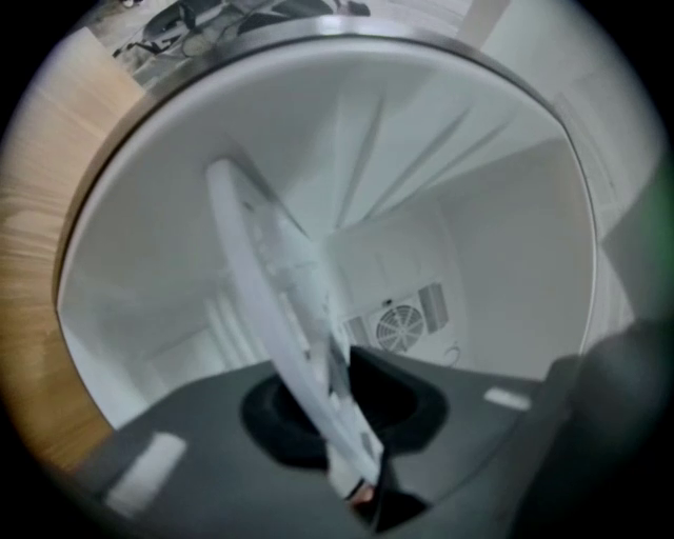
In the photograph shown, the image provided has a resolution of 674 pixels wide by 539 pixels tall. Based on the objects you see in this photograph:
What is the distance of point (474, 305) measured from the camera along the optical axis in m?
0.216

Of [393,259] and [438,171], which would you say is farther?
[393,259]

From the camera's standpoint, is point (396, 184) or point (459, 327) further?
point (459, 327)

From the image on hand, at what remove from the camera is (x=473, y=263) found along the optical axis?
198 millimetres

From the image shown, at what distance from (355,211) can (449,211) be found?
16.9 cm

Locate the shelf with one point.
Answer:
(274,274)

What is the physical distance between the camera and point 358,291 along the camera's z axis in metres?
0.233

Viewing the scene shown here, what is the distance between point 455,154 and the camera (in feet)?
0.237

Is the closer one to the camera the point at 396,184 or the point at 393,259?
the point at 396,184

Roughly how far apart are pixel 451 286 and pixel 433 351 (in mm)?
122

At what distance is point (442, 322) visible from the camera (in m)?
0.245

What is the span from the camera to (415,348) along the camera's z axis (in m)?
0.243

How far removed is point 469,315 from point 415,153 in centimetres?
29.4

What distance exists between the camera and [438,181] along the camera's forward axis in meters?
0.127

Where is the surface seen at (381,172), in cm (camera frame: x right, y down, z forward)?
(2.4, -5.4, 7.9)

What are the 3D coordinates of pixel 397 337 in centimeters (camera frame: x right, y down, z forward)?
(9.4, 11.2, 23.7)

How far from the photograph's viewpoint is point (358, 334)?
23.6 cm

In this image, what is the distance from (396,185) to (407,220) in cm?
14.0
